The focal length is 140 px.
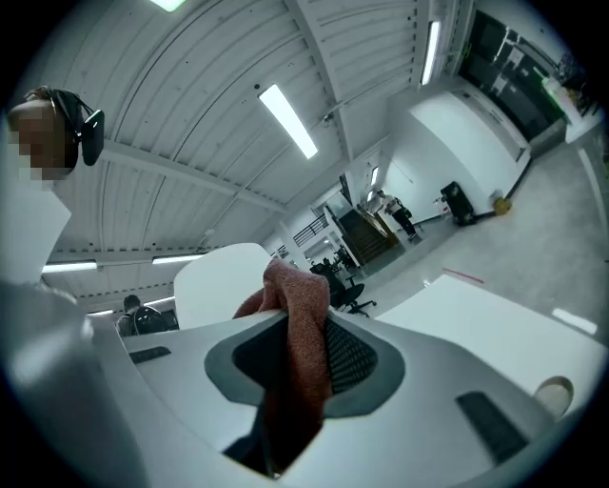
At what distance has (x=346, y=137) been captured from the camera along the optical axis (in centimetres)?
227.8

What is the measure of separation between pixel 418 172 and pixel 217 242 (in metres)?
5.26

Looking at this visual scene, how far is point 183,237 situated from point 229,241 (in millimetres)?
1313

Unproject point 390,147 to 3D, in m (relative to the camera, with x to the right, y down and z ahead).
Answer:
(2.189, -2.421, 3.020)

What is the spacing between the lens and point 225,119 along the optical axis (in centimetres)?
121.4

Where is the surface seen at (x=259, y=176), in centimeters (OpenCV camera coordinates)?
(-83.2, -113.7, 236.5)

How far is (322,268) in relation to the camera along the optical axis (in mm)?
2629

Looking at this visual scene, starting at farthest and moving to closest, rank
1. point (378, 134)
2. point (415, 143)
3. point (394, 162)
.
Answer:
1. point (394, 162)
2. point (378, 134)
3. point (415, 143)

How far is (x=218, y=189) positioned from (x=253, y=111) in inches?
44.87

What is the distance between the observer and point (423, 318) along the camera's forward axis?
314mm

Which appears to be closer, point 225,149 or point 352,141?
point 225,149

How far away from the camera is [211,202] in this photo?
2.19 meters

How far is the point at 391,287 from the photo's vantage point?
7.765 feet

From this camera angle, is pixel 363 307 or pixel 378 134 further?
pixel 378 134

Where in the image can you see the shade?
(217,281)

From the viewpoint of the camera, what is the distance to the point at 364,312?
219.4 cm

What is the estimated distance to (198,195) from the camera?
1903 millimetres

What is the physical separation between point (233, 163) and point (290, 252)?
237.7 centimetres

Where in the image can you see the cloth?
(300,329)
